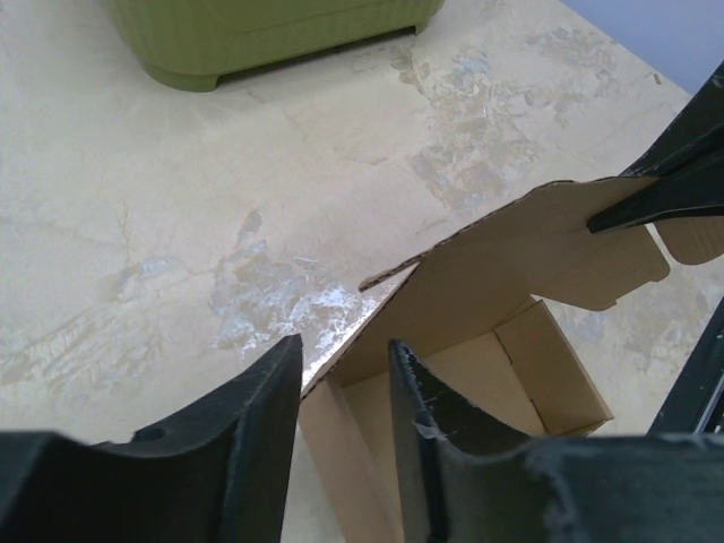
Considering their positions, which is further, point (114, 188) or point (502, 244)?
point (114, 188)

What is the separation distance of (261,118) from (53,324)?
0.776 ft

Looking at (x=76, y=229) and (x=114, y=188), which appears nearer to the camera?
(x=76, y=229)

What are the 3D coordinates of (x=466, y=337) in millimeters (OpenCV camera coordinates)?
(70, 45, 319)

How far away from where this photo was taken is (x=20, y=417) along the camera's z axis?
263mm

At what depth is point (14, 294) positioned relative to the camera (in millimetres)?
294

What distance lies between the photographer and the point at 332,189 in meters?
0.38

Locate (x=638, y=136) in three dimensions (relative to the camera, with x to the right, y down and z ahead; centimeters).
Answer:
(30.4, -15.7, 49.3)

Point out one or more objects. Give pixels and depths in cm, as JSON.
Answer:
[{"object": "bin", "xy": [270, 34], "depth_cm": 37.8}, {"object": "box", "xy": [453, 372], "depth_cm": 32.3}]

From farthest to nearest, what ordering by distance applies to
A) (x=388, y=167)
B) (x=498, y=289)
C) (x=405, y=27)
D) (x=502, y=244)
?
(x=405, y=27) → (x=388, y=167) → (x=498, y=289) → (x=502, y=244)

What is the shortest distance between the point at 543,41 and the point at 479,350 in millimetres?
424

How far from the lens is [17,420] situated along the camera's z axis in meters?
0.26

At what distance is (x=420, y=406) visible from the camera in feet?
0.29

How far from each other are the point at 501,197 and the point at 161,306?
305 millimetres

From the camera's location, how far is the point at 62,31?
40.4 cm

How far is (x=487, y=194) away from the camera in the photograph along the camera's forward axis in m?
0.41

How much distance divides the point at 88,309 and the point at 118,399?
0.07 meters

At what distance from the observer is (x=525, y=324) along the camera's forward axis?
0.32m
